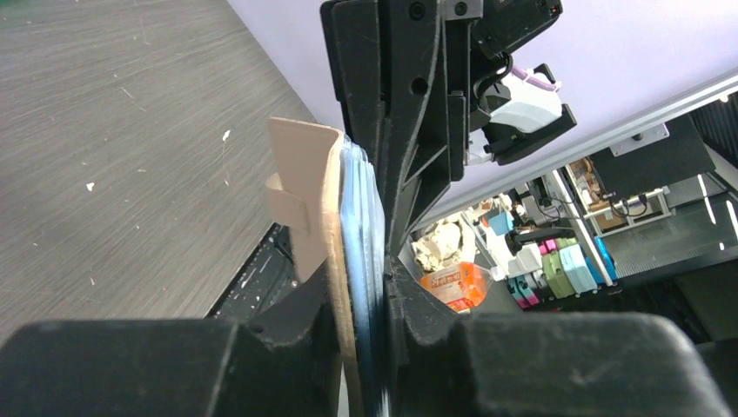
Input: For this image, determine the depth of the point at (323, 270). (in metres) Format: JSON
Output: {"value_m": 0.116}
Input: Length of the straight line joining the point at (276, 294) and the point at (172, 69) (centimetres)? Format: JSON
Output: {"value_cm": 37.8}
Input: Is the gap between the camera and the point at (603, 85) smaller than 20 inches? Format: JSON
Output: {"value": false}
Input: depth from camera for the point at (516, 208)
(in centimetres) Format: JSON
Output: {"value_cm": 140.5}
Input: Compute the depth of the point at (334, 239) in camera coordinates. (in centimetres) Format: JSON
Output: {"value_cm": 8.9}
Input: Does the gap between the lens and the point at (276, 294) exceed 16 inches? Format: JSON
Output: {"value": true}
